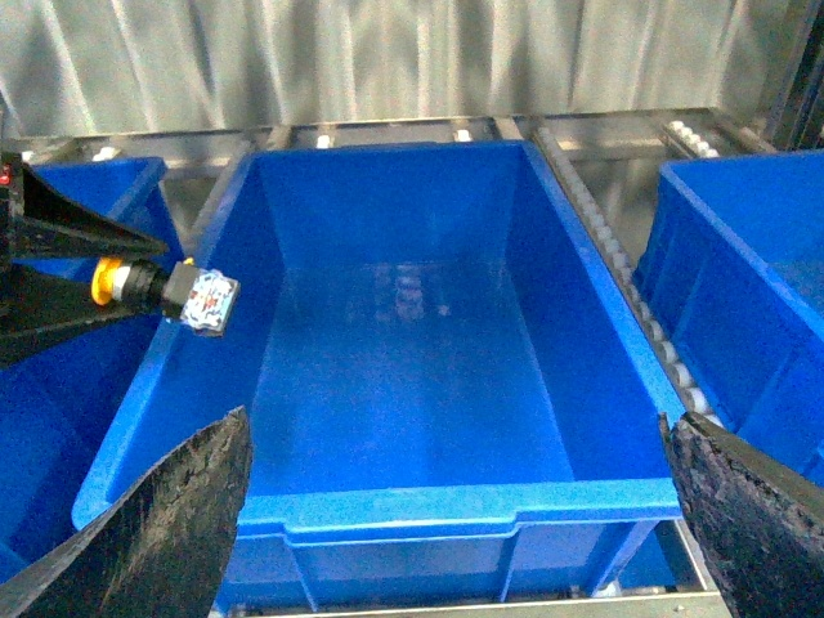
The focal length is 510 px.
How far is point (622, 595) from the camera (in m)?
0.393
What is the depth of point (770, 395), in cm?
43.8
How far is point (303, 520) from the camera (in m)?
0.274
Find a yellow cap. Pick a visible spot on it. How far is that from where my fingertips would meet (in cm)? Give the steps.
Where the fingertips would meet: at (452, 430), depth ≈ 10.0 cm
Yellow cap: at (107, 267), depth ≈ 25.8 cm
Ahead = object depth - fingertip depth = 25.8 - 10.0 = 15.8 cm
Right of the fingertips ≈ -16.3 cm
Down from the fingertips ≈ -4.7 cm
Distance = √(ahead² + right² + down²) = √(15.8² + (-16.3)² + (-4.7)²) = 23.2 cm
